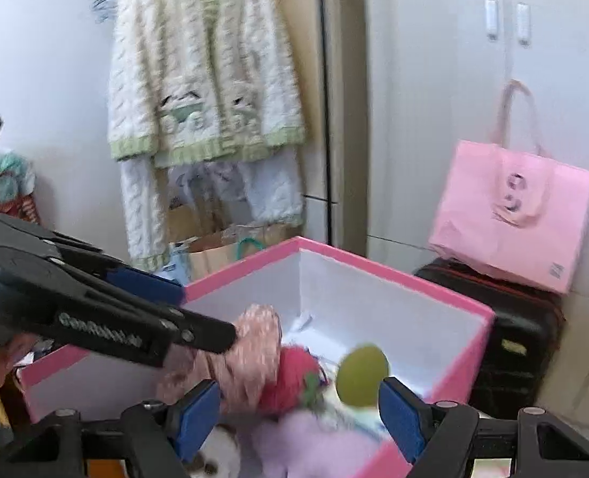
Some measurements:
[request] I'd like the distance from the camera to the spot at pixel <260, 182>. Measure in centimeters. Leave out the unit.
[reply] 129.2
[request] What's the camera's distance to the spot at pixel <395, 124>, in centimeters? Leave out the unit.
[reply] 94.6
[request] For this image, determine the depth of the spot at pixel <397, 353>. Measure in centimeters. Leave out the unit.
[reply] 34.7
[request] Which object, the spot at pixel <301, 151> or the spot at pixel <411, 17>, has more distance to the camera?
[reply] spot at pixel <301, 151>
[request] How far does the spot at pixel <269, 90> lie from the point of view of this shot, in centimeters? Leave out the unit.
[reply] 109.1
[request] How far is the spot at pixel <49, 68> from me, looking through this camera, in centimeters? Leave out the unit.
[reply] 115.8
